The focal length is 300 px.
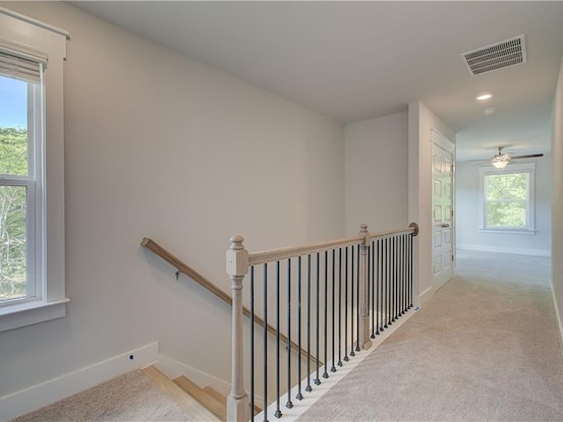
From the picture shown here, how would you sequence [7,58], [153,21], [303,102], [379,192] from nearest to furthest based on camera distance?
1. [7,58]
2. [153,21]
3. [303,102]
4. [379,192]

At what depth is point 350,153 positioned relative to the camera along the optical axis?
4.30 m

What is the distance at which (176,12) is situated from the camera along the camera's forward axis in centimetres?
184

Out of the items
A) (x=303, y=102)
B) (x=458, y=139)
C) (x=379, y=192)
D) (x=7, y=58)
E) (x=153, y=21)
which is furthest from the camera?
(x=458, y=139)

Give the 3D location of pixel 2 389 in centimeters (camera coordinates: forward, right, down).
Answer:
(154, -146, 94)

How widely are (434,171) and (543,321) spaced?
188cm

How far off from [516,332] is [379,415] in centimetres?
184

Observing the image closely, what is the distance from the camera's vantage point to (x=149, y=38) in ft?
6.90

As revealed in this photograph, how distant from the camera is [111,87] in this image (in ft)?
6.32

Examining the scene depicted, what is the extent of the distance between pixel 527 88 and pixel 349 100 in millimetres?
1711

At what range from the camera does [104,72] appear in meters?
1.90

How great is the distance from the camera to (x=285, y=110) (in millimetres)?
3325

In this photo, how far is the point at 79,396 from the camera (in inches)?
68.2

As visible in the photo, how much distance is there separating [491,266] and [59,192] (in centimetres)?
642

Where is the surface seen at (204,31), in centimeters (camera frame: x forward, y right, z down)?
(203, -53, -123)

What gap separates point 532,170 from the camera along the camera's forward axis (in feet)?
22.3

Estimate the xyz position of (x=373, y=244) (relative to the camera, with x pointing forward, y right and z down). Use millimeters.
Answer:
(2655, 810, 298)

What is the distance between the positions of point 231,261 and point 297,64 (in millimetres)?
1880

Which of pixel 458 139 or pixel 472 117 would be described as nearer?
pixel 472 117

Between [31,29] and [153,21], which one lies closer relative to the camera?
[31,29]

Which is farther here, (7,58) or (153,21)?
(153,21)

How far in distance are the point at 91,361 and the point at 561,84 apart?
13.1 ft

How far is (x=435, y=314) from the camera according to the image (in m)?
3.06
